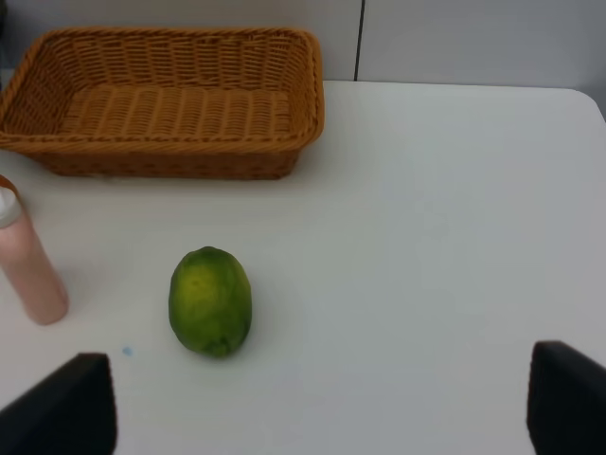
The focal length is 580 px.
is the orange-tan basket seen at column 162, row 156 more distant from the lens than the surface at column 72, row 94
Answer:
no
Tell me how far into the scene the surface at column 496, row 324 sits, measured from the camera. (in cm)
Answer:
44.6
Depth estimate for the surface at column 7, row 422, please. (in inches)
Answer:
3.5
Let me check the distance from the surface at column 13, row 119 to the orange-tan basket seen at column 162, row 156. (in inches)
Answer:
5.7
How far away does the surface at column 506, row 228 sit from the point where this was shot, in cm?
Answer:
51.6
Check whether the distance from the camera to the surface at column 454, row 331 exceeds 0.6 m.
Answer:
no
